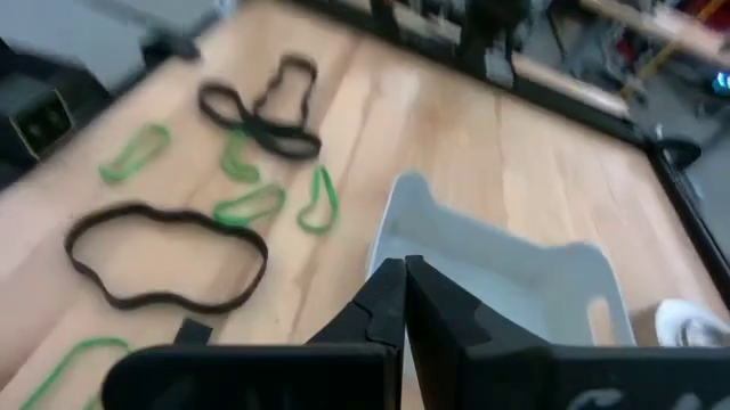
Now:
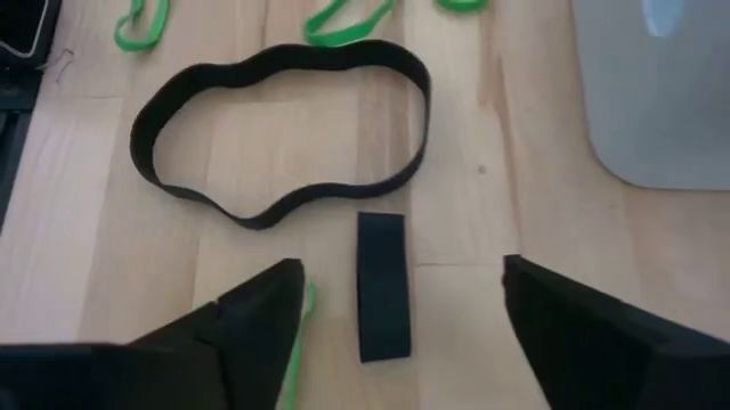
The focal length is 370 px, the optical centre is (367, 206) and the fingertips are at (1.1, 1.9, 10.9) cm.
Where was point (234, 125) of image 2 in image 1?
[140, 239]
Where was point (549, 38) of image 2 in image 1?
[349, 263]
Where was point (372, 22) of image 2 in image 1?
[254, 218]
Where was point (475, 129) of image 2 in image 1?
[284, 296]
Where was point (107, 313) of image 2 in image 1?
out of view
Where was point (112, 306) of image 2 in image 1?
out of view
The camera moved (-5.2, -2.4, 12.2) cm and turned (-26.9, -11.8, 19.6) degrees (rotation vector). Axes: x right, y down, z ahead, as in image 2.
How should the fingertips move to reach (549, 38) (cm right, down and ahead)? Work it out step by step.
In image 1: (349, 263)
Lens distortion: small
With the camera's turn undone = (349, 263) rotated by (26.9, 11.8, -19.6) degrees = (417, 76)
Parallax in x = 417 - 549 = -132 px
Pixels from centre = 417 - 367 = 50 px
Depth = (focal length × move right - pixels from centre × move ahead) / parallax = (370 × (-5.2) - 50 × 12.2) / (-132) = (-1924 - 610) / (-132) = -2534 / (-132) = 19.2 cm
Right of the camera ≈ 9.6 cm
Down from the camera ≈ -8.9 cm
From the fingertips = (right, down, depth) - fingertips = (9.6, -8.9, 19.2) - (1.1, 1.9, 10.9) = (8.5, -10.8, 8.3) cm
Would closing now pinch that exact spot? no
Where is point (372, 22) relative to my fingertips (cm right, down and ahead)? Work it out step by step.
In image 1: (254, 218)
Lens distortion: small
With the camera's turn undone = (254, 218) rotated by (26.9, 11.8, -19.6) degrees = (308, 67)
Parallax in x = 308 - 372 = -64 px
Pixels from centre = 308 - 367 = -59 px
Depth = (focal length × move right - pixels from centre × move ahead) / parallax = (370 × (-5.2) - (-59) × 12.2) / (-64) = (-1924 - (-719.8)) / (-64) = -1204.2 / (-64) = 18.8 cm
Right of the camera ≈ 0.3 cm
Down from the camera ≈ -9.5 cm
From the fingertips = (right, down, depth) - fingertips = (0.3, -9.5, 18.8) - (1.1, 1.9, 10.9) = (-0.8, -11.4, 7.9) cm
Would closing now pinch that exact spot? no
